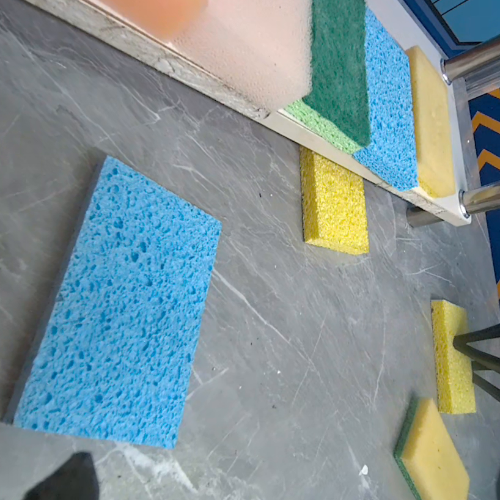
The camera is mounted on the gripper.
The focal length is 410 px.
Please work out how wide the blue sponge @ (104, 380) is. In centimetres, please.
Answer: about 7.4 centimetres
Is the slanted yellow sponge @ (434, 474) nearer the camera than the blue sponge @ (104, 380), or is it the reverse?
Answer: the blue sponge
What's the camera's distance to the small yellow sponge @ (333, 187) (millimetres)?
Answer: about 357 millimetres
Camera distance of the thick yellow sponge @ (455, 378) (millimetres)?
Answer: about 485 millimetres
